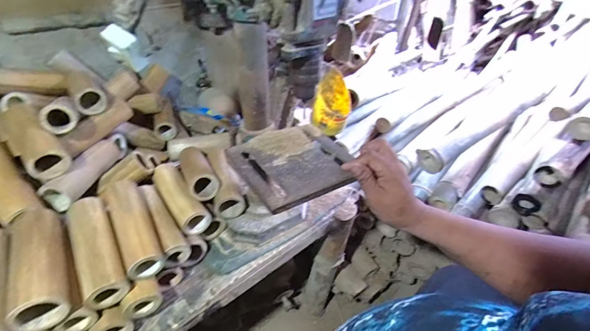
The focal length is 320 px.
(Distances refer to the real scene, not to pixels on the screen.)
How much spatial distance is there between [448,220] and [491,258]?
67mm

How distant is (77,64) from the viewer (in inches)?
31.12

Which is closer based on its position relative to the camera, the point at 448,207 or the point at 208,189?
the point at 208,189

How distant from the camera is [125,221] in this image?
0.512 meters

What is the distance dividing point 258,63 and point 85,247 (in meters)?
0.375

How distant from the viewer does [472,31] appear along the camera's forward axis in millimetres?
2065

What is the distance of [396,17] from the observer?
197.8 cm

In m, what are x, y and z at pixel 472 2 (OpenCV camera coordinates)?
(1.078, -0.988, 1.954)

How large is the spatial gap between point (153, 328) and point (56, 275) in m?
0.169

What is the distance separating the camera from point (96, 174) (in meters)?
0.628

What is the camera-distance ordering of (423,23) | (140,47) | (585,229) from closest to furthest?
1. (140,47)
2. (585,229)
3. (423,23)

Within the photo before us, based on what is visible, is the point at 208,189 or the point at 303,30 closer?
the point at 303,30

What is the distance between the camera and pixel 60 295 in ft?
1.331

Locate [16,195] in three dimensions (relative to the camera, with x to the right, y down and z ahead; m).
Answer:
(-0.435, 0.047, 0.503)

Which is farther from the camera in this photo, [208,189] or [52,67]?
[52,67]

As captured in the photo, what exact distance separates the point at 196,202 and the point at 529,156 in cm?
85.2

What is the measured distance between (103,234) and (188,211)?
0.437 ft

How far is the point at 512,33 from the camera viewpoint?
188.1 cm

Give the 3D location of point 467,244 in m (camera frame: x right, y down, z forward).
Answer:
(0.228, 0.105, 0.426)

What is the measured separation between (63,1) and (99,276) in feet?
2.334

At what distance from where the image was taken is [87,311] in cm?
44.0

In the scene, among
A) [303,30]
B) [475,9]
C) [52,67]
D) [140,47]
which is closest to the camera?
[303,30]

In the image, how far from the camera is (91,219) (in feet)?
1.674
